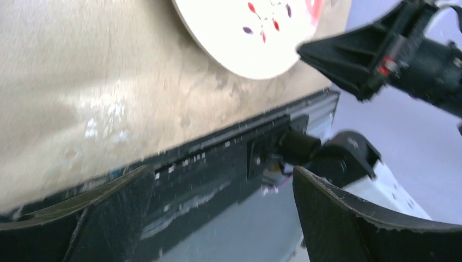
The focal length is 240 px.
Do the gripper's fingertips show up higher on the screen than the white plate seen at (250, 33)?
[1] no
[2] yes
1
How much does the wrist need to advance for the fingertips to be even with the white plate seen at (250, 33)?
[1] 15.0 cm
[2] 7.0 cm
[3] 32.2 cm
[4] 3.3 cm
1
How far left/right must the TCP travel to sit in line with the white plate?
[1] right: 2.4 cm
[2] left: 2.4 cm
1
